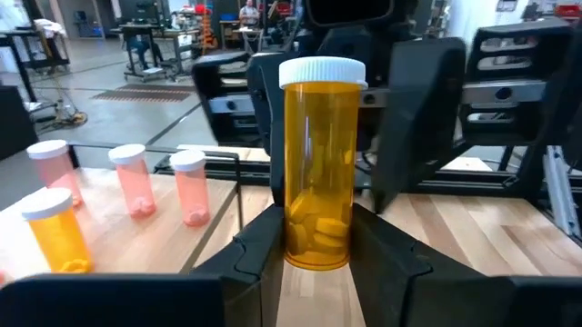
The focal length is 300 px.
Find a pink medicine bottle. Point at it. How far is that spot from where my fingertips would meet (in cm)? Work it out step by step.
Where the fingertips would meet: at (320, 217), depth ≈ 11.0 cm
Pink medicine bottle: at (125, 155), depth ≈ 24.6 cm
Forward = object depth − fingertip depth = 24.6 − 11.0 = 13.6 cm
Right of the fingertips ≈ -15.0 cm
Down from the fingertips ≈ -2.8 cm
Straight-line distance = √(forward² + right² + down²) = √(13.6² + (-15.0)² + (-2.8)²) = 20.4 cm
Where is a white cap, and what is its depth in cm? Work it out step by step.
Pixel: (307, 68)
Edges: (279, 71), (365, 72)
Span in pixels = √((365 − 279)² + (72 − 71)²) = 86 px
Real span ≈ 2.6 cm
Distance = focal length × real span / span in pixels = 300 × 2.6 / 86 = 9.1 cm
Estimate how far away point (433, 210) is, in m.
0.53
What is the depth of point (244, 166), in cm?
64.4
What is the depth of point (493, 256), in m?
0.42
